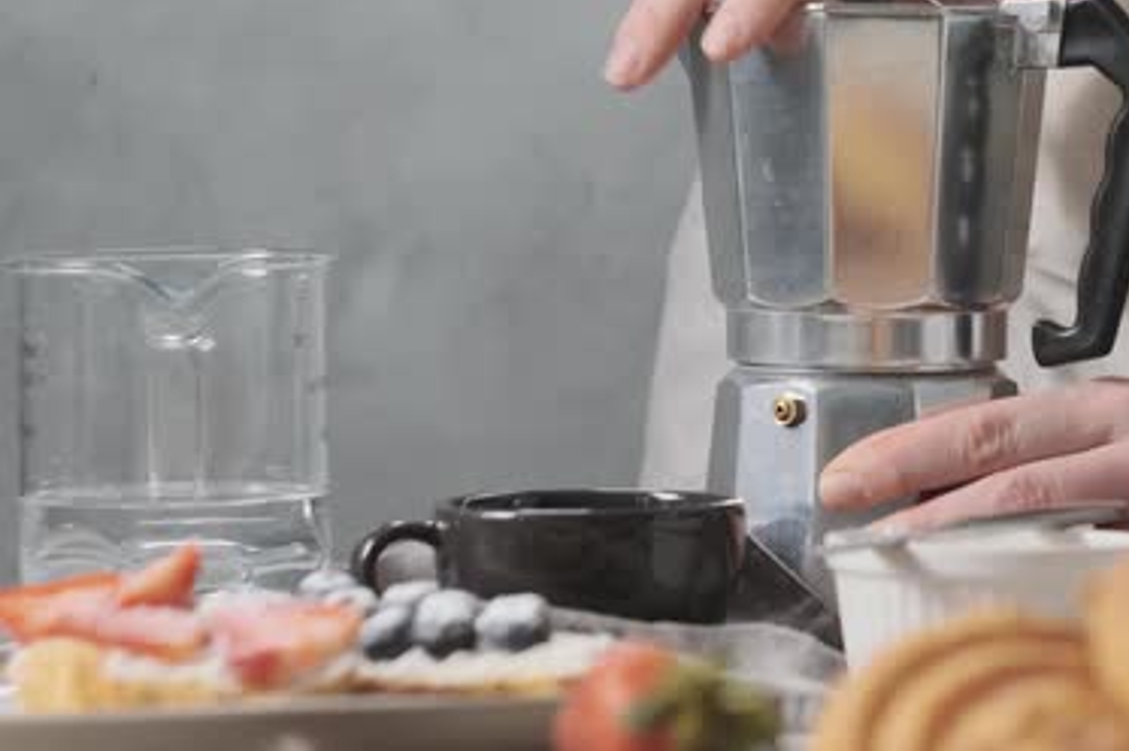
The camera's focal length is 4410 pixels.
Query: How far away from the viewer does the stainless steel coffee maker near (897, 216) sit? Report lengths in m.
Result: 1.33
Query: Depth of the black ceramic mug near (582, 549) from the viewer? Report lengths in m.
Result: 1.21
Query: What's the distance to the white bowl near (967, 579) from the camera position? Report lengths in m.
Result: 1.12
Query: Range to the clear drinking glass near (174, 413)? Report lengths in m.
Result: 1.47
Query: Is the spot at (873, 389) in excess of 1 m from the lens?
Result: Yes
Query: how far is it the white bowl near (967, 579) to the black ceramic mug near (582, 549)
Report lengths in m.
Result: 0.14
Query: how about the spot at (146, 510), is it farther than 0.66 m from the camera
Result: Yes
Query: depth of the spot at (761, 62)
Report lengths in m.
Result: 1.33
